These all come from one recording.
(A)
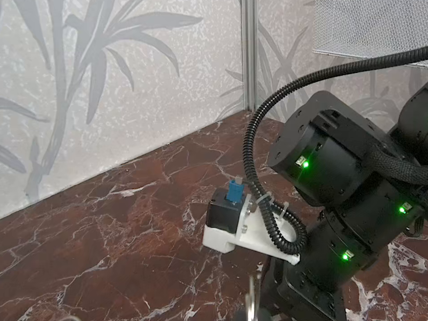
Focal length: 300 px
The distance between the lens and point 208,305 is 38 centimetres.
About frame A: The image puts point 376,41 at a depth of 60 centimetres.
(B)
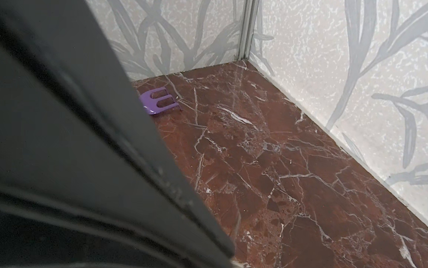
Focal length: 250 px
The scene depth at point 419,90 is 46 centimetres.
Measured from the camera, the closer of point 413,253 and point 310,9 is point 413,253.
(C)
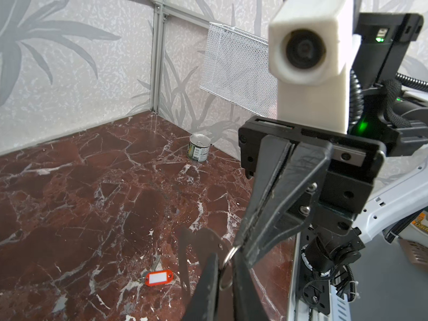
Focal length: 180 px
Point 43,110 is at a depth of 53 centimetres.
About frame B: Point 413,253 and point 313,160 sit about 26 centimetres from each other.
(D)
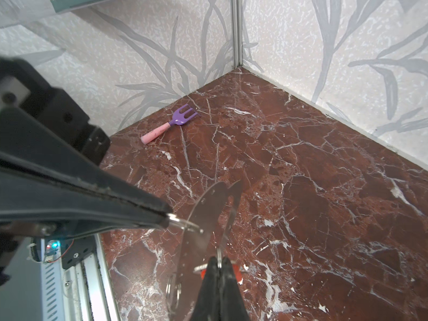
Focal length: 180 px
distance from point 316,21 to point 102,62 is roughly 64 centimetres
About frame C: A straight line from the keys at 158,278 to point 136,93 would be 67 centimetres long.
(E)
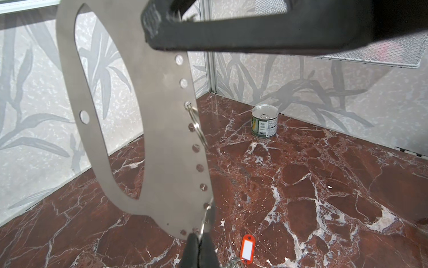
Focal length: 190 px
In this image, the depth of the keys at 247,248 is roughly 35 centimetres.
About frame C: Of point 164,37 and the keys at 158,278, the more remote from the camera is point 164,37.
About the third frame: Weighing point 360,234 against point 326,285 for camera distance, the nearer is point 360,234.
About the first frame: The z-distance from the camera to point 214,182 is 60 centimetres.
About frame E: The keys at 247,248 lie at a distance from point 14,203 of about 57 centimetres.
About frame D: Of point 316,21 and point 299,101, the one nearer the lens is point 316,21.
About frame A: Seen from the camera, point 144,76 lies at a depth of 71 centimetres.
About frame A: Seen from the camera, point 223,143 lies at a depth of 73 centimetres.
